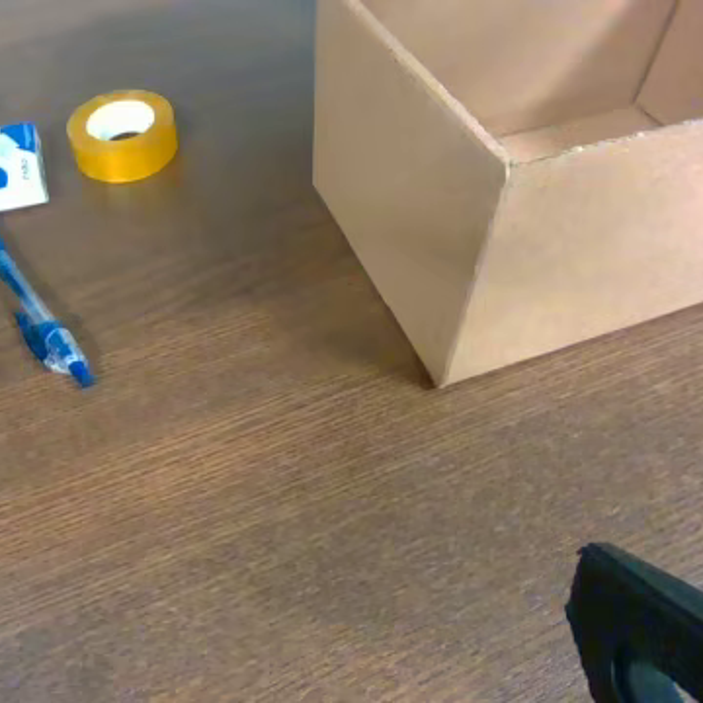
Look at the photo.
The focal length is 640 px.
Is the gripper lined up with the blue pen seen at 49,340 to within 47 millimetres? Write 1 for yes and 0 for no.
0
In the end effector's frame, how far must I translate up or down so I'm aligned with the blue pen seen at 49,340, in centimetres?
3.5 centimetres down.
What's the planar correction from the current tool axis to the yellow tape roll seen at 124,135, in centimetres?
7.4 centimetres left, 3.0 centimetres up.
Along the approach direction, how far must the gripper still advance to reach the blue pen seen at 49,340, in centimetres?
15.9 centimetres.
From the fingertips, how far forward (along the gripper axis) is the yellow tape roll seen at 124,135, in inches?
10.4 inches.
